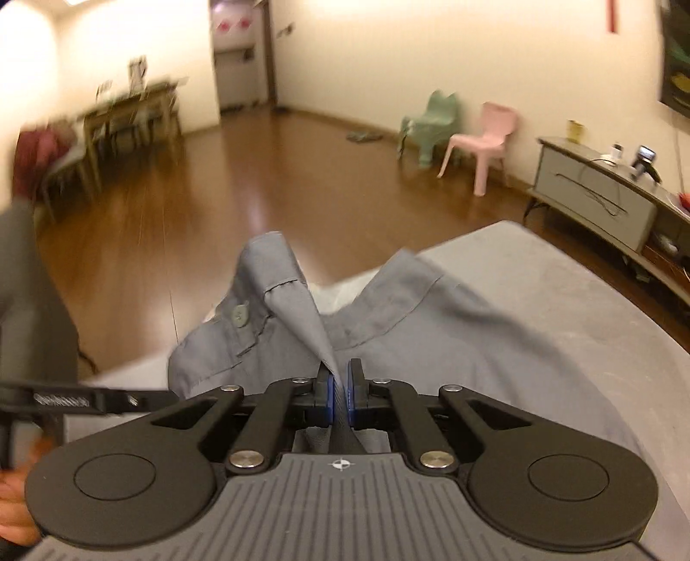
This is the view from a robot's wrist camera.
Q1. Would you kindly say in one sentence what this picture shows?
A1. The picture shows a dark gripper pinching a grey garment on a pale surface, in a room with a brown floor and some furniture.

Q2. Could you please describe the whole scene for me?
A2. A gripper at the bottom of the view is holding up part of a grey garment that is spread over a pale, smooth surface. Behind it is a room with a shiny brown floor, a small green chair and a small pink chair by the wall, and a low sideboard on the right. A table with seats around it stands in the background on the left.

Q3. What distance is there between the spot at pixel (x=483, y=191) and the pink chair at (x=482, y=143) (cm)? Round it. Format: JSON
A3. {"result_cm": 30}

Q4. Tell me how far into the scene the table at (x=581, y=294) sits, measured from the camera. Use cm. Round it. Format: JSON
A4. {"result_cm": 39}

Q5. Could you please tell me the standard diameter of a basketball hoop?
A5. A standard basketball hoop is 18 inches in diameter, which is about 46 centimetres.

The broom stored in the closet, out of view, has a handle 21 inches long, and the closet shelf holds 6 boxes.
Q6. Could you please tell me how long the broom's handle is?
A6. The broom's handle is 21 inches long.

